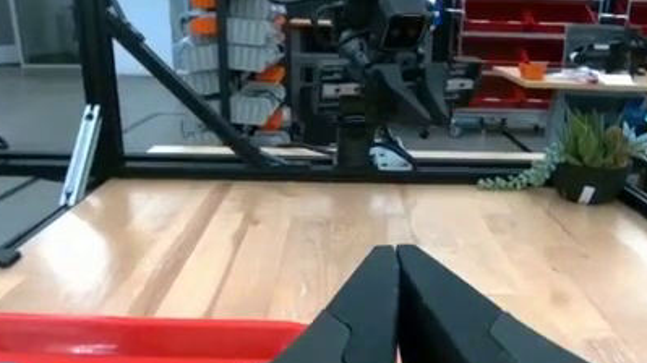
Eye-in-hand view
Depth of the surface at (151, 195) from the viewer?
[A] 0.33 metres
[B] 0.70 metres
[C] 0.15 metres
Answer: B
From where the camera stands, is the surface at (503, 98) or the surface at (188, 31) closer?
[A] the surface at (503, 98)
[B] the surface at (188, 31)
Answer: B
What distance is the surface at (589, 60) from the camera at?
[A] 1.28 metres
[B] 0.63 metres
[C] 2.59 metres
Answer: C
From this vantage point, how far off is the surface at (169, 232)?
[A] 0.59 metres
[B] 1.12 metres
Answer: A
